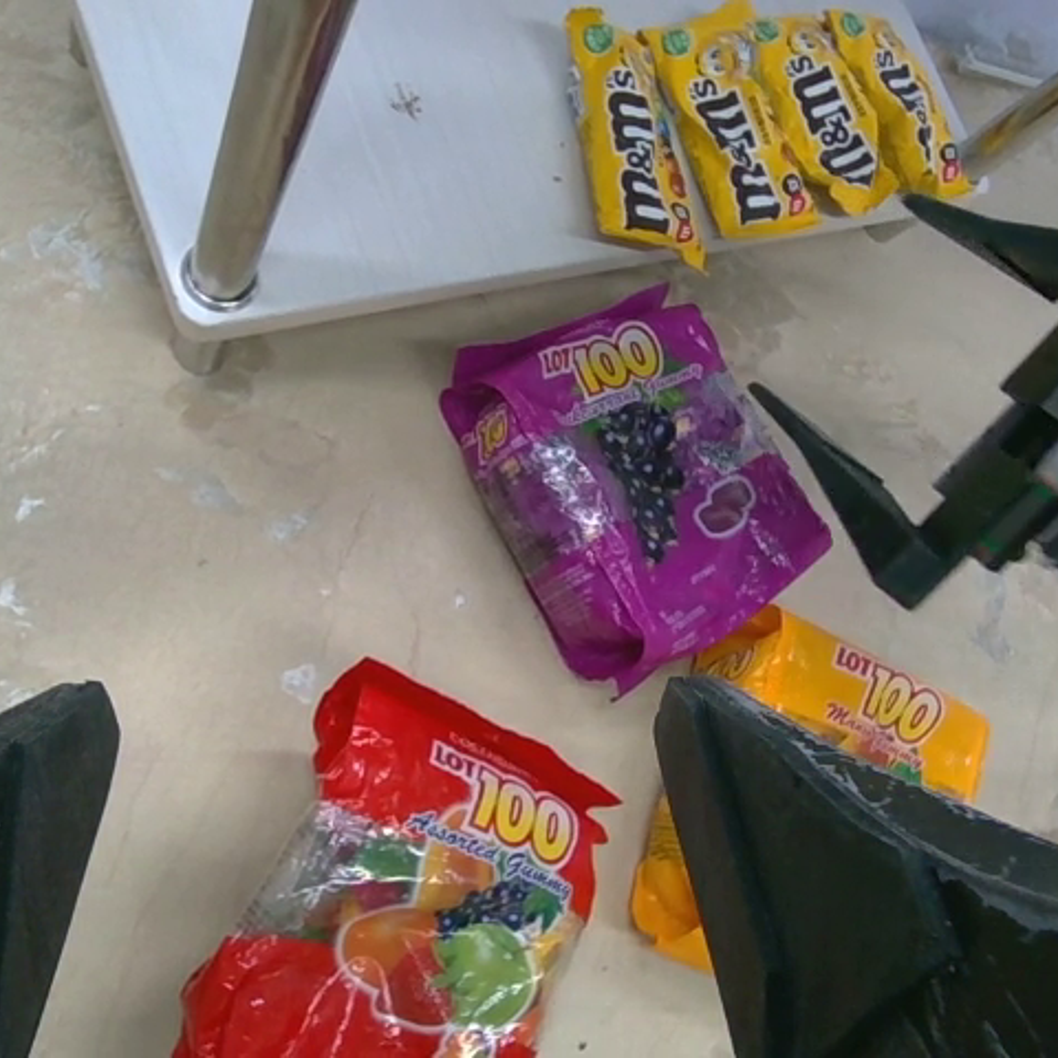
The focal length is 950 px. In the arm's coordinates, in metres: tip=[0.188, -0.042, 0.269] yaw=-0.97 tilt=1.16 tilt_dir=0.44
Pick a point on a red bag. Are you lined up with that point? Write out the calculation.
Red bag: pixel (402, 937)
Going straight down, the gripper lands at: (191, 780)
Error right in the picture ~ 0.068 m
Error up in the picture ~ -0.055 m
Picture right, in the arm's axes = (cos(yaw), sin(yaw)) = (cos(-0.97), sin(-0.97)) = (0.565, -0.825)
Picture up, in the arm's axes = (-sin(yaw), cos(yaw)) = (0.825, 0.565)
Move = error right * picture right + error up * picture up = 0.068 * (0.565, -0.825) + (-0.055) * (0.825, 0.565) = (-0.007, -0.087) m
New position = tip + move = (0.188, -0.042) + (-0.007, -0.087) = (0.181, -0.129) m
Distance to move = sqrt((-0.007)**2 + (-0.087)**2) = 0.087 m
Lined up (within 0.02 m)? 0.087 >= 0.02, so no
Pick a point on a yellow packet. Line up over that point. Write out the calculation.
Yellow packet: pixel (635, 177)
Going straight down, the gripper lands at: (191, 780)
Error right in the picture ~ 0.165 m
Error up in the picture ~ 0.263 m
Picture right, in the arm's axes = (cos(yaw), sin(yaw)) = (cos(-0.97), sin(-0.97)) = (0.565, -0.825)
Picture up, in the arm's axes = (-sin(yaw), cos(yaw)) = (0.825, 0.565)
Move = error right * picture right + error up * picture up = 0.165 * (0.565, -0.825) + 0.263 * (0.825, 0.565) = (0.310, 0.012) m
New position = tip + move = (0.188, -0.042) + (0.310, 0.012) = (0.498, -0.030) m
Distance to move = sqrt(0.310**2 + 0.012**2) = 0.310 m
Lined up before moving (within 0.02 m)? 0.310 >= 0.02, so no
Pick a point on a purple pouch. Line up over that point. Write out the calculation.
Purple pouch: pixel (655, 519)
Going straight down, the gripper lands at: (191, 780)
Error right in the picture ~ 0.196 m
Error up in the picture ~ 0.119 m
Picture right, in the arm's axes = (cos(yaw), sin(yaw)) = (cos(-0.97), sin(-0.97)) = (0.565, -0.825)
Picture up, in the arm's axes = (-sin(yaw), cos(yaw)) = (0.825, 0.565)
Move = error right * picture right + error up * picture up = 0.196 * (0.565, -0.825) + 0.119 * (0.825, 0.565) = (0.209, -0.094) m
New position = tip + move = (0.188, -0.042) + (0.209, -0.094) = (0.397, -0.136) m
Distance to move = sqrt(0.209**2 + (-0.094)**2) = 0.229 m
Lined up before moving (within 0.02 m)? 0.229 >= 0.02, so no
